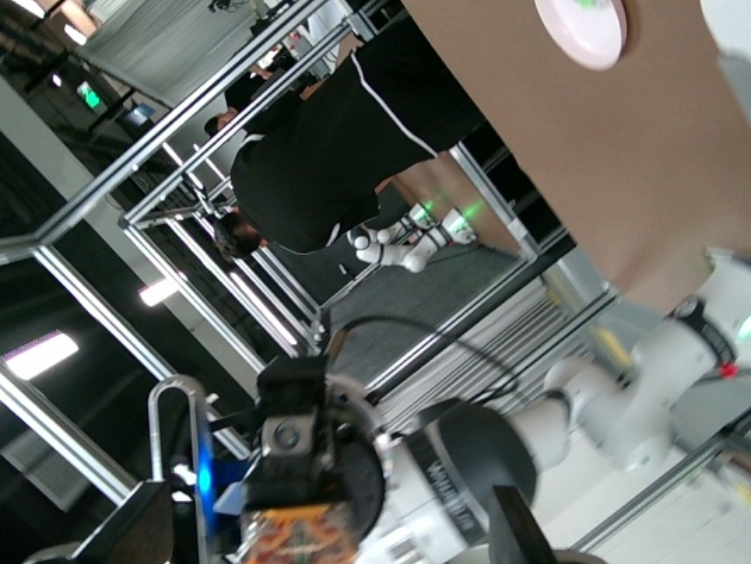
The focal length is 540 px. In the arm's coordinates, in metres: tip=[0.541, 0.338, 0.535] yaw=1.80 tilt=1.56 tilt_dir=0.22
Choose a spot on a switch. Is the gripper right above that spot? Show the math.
Switch: at (294, 549)
Where the gripper would land: right of the image
Gap right in the image ~ 0.038 m, after correcting for the viewing angle (in raw pixels, the point is left of the landing spot)
Gap up in the image ~ -0.094 m
Image right, in the arm's axes = (cos(yaw), sin(yaw)) = (cos(1.80), sin(1.80)) = (-0.227, 0.974)
Image up, in the arm's axes = (-sin(yaw), cos(yaw)) = (-0.974, -0.227)
Move = gap right * image right + gap up * image up = 0.038 * (-0.227, 0.974) + (-0.094) * (-0.974, -0.227) = (0.083, 0.058) m
Target = tip + move = (0.541, 0.338) + (0.083, 0.058) = (0.624, 0.396) m
Distance to move = sqrt(0.083**2 + 0.058**2) = 0.101 m
Lined up (within 0.02 m)? 0.101 >= 0.02, so no
